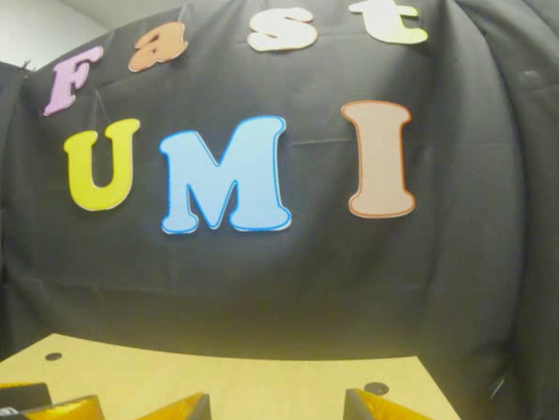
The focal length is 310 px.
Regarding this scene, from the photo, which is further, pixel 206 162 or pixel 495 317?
pixel 206 162

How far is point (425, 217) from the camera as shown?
0.615 meters

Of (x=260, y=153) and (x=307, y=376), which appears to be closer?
(x=307, y=376)

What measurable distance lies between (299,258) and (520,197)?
545mm

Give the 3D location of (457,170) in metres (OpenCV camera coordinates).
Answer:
(0.392, -0.120, 0.584)

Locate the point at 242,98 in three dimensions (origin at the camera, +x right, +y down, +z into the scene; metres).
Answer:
(-0.095, -0.341, 0.751)

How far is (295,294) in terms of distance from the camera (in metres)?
0.676

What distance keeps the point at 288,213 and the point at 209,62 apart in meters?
0.578

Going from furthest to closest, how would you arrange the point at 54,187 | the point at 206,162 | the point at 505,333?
the point at 54,187
the point at 206,162
the point at 505,333

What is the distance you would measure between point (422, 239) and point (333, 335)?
0.332m

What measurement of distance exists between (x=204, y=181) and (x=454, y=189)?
601 mm

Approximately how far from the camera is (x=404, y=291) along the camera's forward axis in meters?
0.623

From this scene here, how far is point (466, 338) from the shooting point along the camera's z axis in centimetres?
51.9

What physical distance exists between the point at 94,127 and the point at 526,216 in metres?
1.275

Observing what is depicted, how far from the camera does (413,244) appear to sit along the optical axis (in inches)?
24.41

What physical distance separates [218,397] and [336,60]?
0.942 meters

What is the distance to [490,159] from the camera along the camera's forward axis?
546mm

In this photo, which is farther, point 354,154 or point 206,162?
point 206,162

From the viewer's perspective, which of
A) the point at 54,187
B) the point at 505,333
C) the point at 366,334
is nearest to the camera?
the point at 505,333

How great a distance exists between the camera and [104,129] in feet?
2.828

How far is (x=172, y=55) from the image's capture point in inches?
32.61

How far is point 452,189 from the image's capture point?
0.587 m

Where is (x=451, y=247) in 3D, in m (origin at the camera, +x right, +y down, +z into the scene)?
(0.378, 0.076, 0.578)
